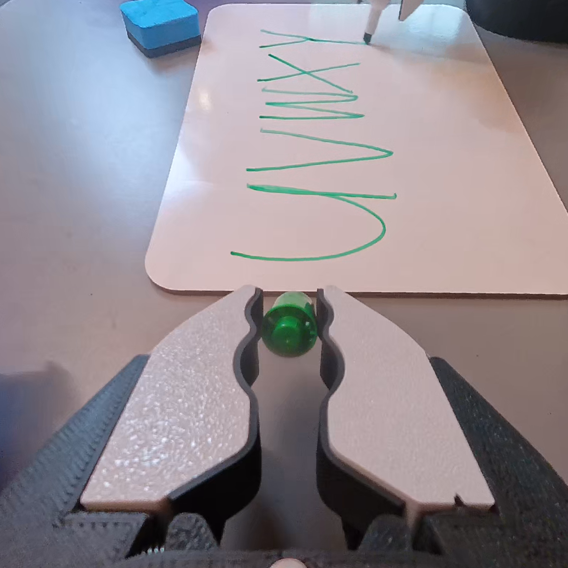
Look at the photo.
Taking depth into account, what's the distance between the spot at [521, 155] and the spot at [193, 99]?
1: 225 millimeters
2: 105 millimeters
1
Estimate the real-world distance between the spot at [179, 182] and the spot at [466, 491].
1: 102 millimeters
2: 223 millimeters
3: 151 millimeters
2
I need to know which of the spot at [179, 182] and the spot at [397, 513] is farther from the camera.
1: the spot at [397, 513]
2: the spot at [179, 182]
2
How much distance separates the camera from the spot at [231, 229]?
1: 218 millimeters
2: 872 millimeters
3: 436 millimeters
4: 1743 millimeters
1
checking depth order, the spot at [193, 99] or the spot at [466, 491] nearer the camera?
1: the spot at [466, 491]
2: the spot at [193, 99]
1
